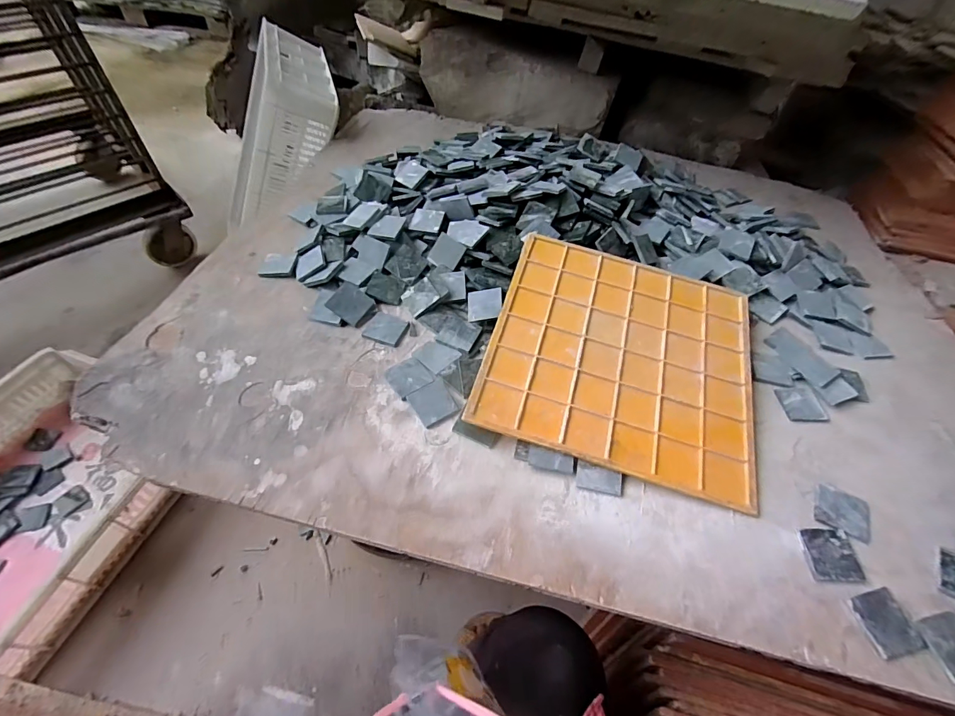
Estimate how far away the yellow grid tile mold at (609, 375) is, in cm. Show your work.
Edges: (466, 402), (758, 497)
True size: about 38.7 cm
Size in the image = sqrt((758 - 466)^2 + (497 - 402)^2) = 307 px
Focal length: about 430 px
Distance = focal length * true size / size in the image = 430 * 38.7 / 307 = 54.2 cm
